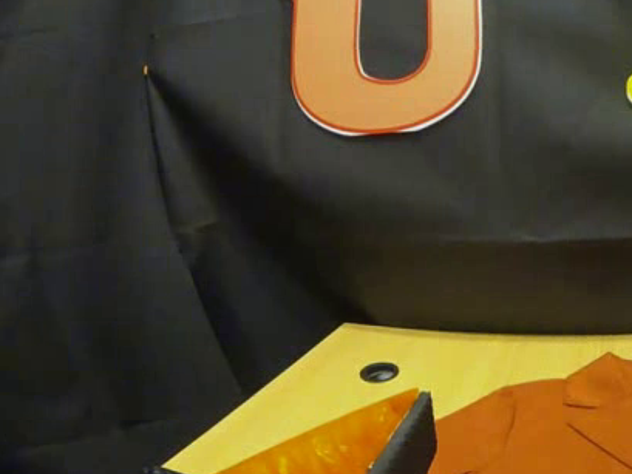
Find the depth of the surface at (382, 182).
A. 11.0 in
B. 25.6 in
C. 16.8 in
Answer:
B. 25.6 in
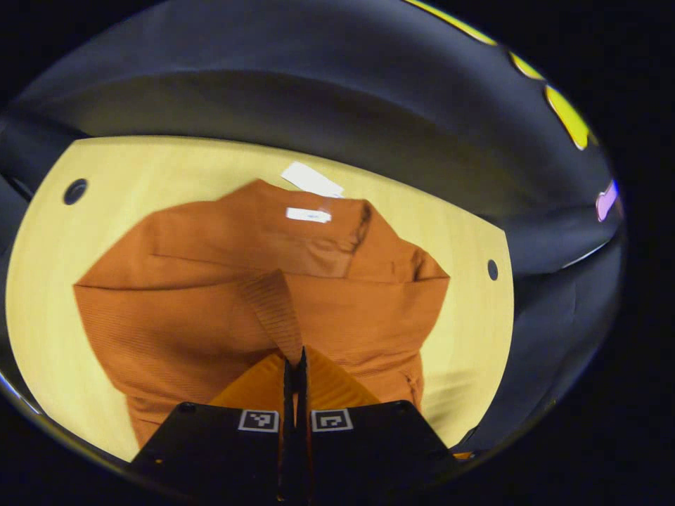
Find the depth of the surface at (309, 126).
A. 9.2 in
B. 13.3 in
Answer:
A. 9.2 in
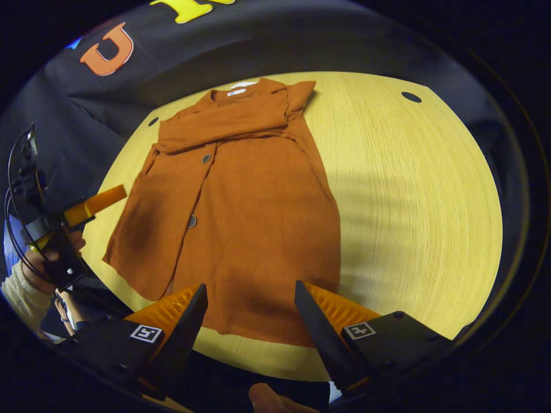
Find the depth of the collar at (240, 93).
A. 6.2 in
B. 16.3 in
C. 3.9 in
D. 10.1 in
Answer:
B. 16.3 in
